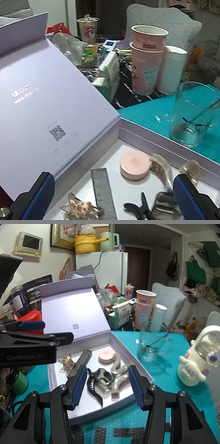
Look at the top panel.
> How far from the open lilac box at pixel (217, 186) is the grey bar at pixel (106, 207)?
19.5 centimeters or so.
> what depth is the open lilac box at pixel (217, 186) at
Around 26.7 centimeters.
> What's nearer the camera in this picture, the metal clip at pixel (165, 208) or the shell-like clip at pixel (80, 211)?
Looks like the shell-like clip.
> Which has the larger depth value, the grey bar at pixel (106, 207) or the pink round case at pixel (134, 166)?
The pink round case, I'd say.
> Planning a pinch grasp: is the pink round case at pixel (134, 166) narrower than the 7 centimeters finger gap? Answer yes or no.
Yes.
